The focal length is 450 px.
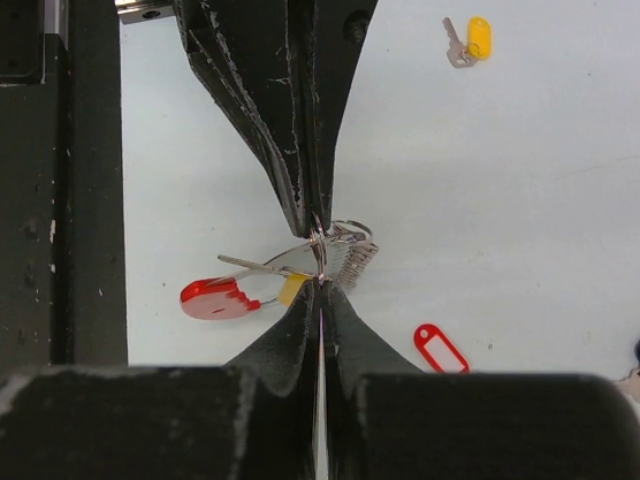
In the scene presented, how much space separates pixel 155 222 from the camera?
1.004 ft

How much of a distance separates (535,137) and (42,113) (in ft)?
1.281

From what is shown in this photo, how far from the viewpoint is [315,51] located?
117 millimetres

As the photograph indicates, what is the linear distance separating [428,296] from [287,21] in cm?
25.7

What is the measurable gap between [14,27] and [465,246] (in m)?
0.365

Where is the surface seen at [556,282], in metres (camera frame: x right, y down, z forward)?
(0.189, 0.034, 0.355)

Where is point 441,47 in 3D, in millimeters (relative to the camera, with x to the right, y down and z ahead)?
(109, -172, 399)

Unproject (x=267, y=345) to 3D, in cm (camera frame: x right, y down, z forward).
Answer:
(-1.0, 2.1, 9.1)

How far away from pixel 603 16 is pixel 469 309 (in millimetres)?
355

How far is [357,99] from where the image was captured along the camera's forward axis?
0.366 m

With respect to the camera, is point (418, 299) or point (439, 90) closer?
point (418, 299)

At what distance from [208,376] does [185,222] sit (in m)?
0.288

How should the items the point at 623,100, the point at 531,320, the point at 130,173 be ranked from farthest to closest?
the point at 623,100 → the point at 531,320 → the point at 130,173

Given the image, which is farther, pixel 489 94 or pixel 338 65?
pixel 489 94

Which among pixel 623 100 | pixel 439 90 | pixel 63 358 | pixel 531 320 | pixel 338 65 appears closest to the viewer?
pixel 338 65

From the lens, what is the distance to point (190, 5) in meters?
0.125

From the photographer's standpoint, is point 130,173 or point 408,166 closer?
point 130,173

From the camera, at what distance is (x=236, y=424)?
33 mm

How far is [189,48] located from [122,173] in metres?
0.186

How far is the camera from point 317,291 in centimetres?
13.0

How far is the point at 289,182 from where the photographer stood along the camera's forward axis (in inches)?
5.81

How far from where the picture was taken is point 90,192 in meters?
0.308

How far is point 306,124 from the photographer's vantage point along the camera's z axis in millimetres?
135
